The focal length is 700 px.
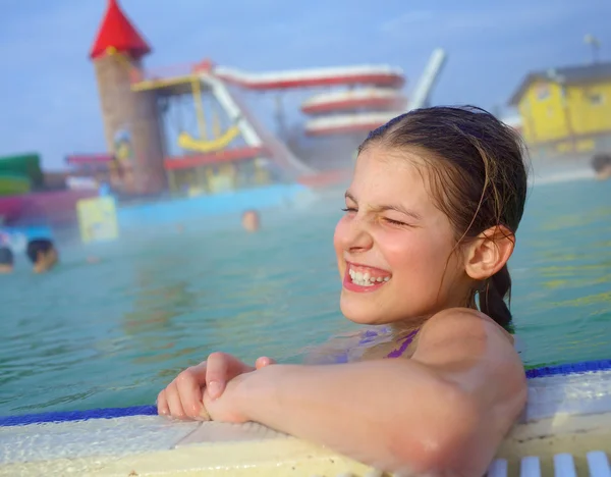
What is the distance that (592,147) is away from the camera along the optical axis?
19.1 m

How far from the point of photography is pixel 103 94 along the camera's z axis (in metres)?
20.0

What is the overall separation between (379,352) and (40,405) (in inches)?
38.4

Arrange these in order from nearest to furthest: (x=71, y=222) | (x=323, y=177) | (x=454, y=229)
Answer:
(x=454, y=229) < (x=71, y=222) < (x=323, y=177)

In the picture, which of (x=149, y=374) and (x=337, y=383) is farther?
(x=149, y=374)

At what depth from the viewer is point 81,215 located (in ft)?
43.2

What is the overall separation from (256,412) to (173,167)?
65.2 ft

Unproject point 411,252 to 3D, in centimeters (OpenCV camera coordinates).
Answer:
(20, 3, 135)

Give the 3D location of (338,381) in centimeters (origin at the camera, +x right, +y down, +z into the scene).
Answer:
(5, 22, 107)

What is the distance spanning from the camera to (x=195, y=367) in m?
1.41

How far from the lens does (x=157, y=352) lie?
2.52 meters

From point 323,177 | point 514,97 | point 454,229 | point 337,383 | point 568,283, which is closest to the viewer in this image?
point 337,383

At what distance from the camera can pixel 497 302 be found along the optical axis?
1761 mm

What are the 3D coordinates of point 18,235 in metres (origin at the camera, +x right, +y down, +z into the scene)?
(-4.60, -0.04, 11.30)

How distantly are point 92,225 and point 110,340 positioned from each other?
1027 centimetres

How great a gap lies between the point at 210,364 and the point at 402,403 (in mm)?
467

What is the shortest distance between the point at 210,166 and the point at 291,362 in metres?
18.8

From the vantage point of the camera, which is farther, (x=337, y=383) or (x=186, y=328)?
(x=186, y=328)

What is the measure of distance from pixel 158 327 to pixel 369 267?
1860 millimetres

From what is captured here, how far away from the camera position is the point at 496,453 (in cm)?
109

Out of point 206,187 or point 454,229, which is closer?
point 454,229

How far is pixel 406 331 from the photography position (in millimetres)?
1518

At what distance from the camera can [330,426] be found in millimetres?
1047
